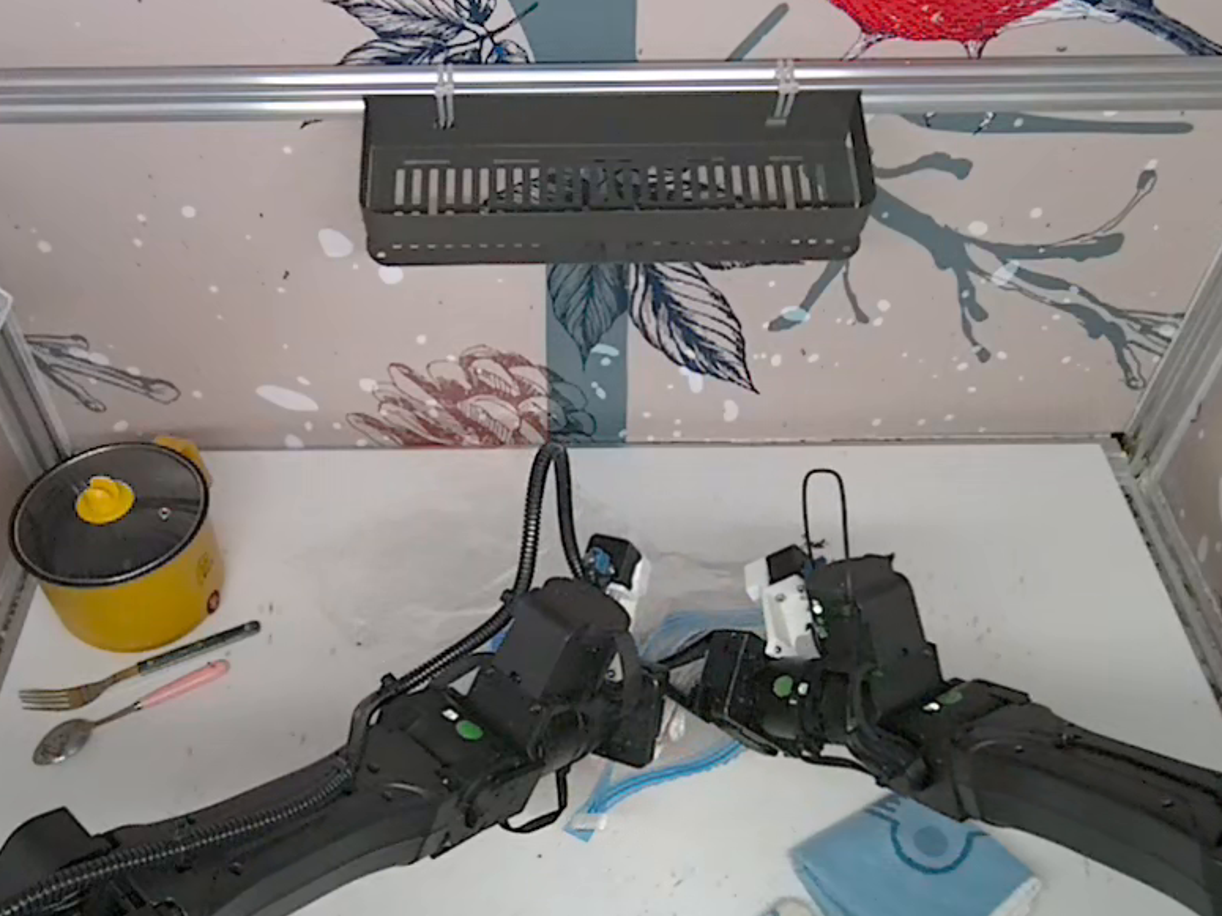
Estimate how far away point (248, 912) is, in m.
0.498
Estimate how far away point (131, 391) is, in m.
1.225
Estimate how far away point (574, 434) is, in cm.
126.5
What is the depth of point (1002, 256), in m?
1.108
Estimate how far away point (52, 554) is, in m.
1.042
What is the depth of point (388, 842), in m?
0.571
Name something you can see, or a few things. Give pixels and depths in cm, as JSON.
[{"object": "black hanging wire basket", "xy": [440, 188], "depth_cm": 94.8}, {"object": "pink handled spoon", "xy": [70, 735], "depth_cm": 101.5}, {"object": "glass lid yellow knob", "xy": [115, 511], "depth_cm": 100.4}, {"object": "yellow electric pot", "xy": [120, 541], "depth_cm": 100.0}, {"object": "green handled fork", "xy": [38, 700], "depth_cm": 102.9}]
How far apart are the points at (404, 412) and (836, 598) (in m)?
0.645
